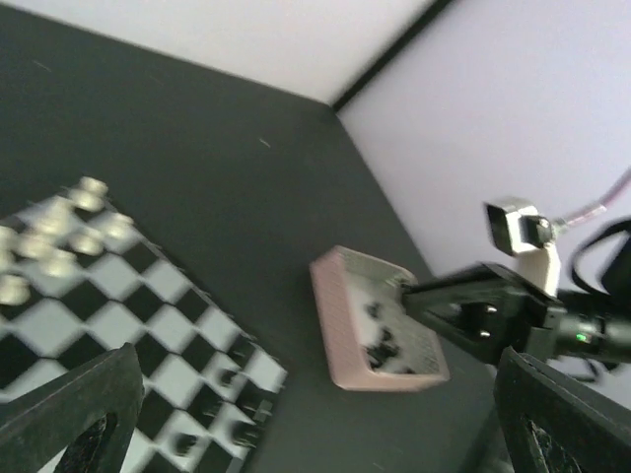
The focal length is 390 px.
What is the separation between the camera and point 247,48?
0.658 meters

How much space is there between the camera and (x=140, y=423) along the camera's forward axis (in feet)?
0.905

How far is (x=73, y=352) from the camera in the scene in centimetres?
27.0

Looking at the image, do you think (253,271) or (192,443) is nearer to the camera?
(192,443)

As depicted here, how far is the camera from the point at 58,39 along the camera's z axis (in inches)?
17.11

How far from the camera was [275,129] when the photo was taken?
0.660m

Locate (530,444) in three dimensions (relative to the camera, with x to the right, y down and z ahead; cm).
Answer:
(4.5, 4.3, 8.1)

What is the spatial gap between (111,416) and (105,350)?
0.773 ft

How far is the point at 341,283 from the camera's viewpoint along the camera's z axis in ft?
1.565

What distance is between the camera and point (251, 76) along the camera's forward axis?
72.2 cm

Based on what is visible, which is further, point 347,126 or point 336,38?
point 347,126

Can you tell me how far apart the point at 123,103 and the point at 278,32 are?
12.88 inches

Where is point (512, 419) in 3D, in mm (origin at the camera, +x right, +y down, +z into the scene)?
(44, 41, 86)

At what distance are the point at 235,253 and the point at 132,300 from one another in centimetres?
14.4

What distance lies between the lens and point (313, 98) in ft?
2.873

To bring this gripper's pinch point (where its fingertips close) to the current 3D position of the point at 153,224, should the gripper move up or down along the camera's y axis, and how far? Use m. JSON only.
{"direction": "up", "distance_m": 0.049}

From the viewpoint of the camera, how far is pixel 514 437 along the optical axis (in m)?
0.086

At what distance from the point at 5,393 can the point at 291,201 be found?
406mm

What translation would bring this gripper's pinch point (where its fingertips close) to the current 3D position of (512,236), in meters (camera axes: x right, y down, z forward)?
(0.147, -0.035, 0.195)

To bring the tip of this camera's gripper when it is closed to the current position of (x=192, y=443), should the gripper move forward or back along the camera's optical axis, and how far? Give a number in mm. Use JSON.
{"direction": "forward", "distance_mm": 196}

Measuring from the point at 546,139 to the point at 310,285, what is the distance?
52.2cm

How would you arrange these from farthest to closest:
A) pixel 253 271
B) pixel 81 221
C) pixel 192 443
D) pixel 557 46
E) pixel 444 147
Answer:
pixel 444 147 → pixel 557 46 → pixel 253 271 → pixel 81 221 → pixel 192 443

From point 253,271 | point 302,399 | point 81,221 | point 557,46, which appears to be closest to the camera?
point 81,221

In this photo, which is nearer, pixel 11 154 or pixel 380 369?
pixel 11 154

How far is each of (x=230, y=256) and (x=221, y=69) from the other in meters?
0.395

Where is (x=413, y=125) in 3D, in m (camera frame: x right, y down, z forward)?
(0.210, -0.248, 0.837)

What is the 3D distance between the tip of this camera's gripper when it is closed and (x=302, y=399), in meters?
0.338
